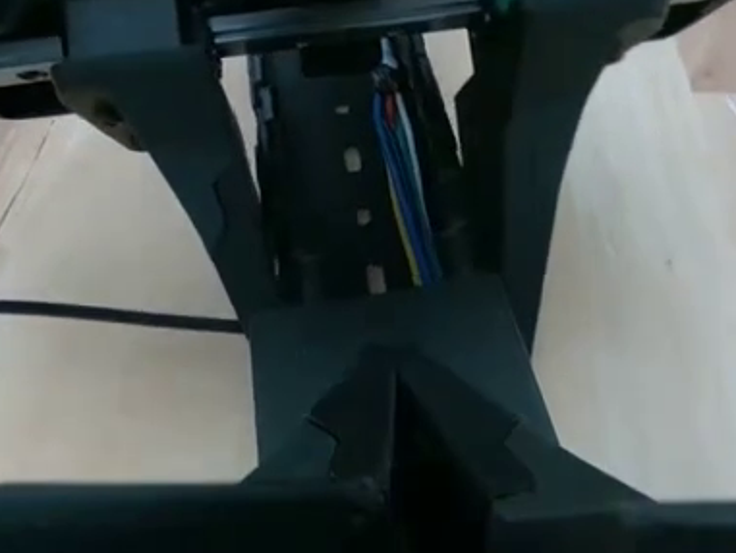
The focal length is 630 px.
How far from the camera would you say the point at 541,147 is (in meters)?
0.134

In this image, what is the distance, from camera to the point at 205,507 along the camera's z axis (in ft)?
0.111

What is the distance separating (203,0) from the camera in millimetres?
116

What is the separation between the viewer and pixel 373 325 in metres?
0.137

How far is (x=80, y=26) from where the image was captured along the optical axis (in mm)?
107

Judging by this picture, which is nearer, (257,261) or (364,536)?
(364,536)

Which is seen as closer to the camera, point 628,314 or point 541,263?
point 541,263

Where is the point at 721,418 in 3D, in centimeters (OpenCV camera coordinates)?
(9.2, 3.7, 16.9)

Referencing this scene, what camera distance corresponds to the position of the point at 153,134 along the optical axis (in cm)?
11.5

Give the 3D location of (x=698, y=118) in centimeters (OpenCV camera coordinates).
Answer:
(11.5, -5.5, 22.3)

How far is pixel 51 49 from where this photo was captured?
11.3 cm

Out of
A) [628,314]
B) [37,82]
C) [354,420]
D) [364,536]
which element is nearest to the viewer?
[364,536]

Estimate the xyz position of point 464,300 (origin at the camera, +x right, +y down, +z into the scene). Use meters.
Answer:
(0.021, 0.005, 0.138)

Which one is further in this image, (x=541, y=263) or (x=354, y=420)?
(x=541, y=263)

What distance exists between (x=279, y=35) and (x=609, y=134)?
0.141 metres

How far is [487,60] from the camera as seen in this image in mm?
133

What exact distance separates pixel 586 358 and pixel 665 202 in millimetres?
64

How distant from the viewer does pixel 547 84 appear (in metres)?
0.126

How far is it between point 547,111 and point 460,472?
87 millimetres

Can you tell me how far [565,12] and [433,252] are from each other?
5.6 cm

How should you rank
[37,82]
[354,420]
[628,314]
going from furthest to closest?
[628,314], [37,82], [354,420]
